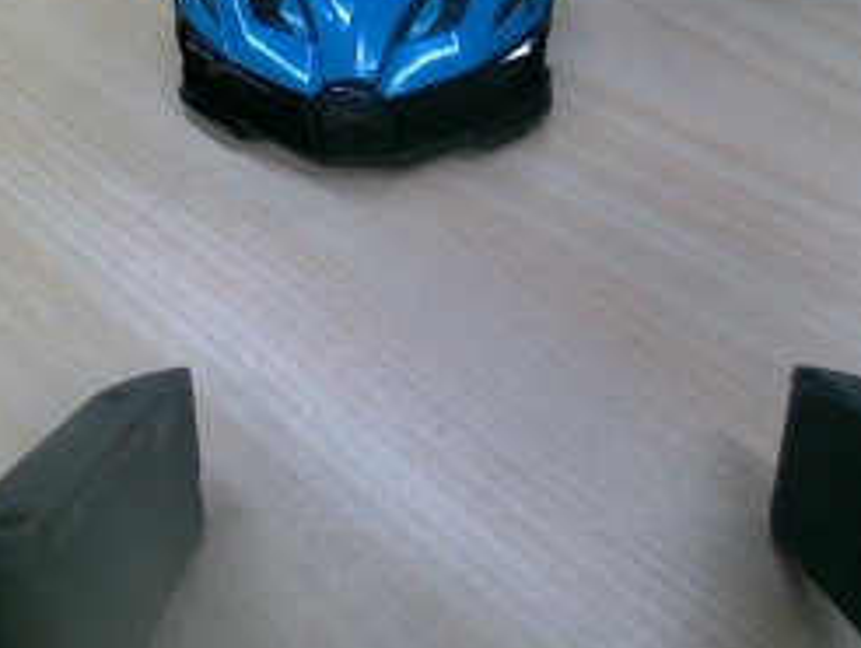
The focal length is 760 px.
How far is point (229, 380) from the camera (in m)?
0.114
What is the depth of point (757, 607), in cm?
9.7
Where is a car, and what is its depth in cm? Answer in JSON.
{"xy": [362, 36], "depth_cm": 12.3}
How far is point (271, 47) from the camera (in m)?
0.124
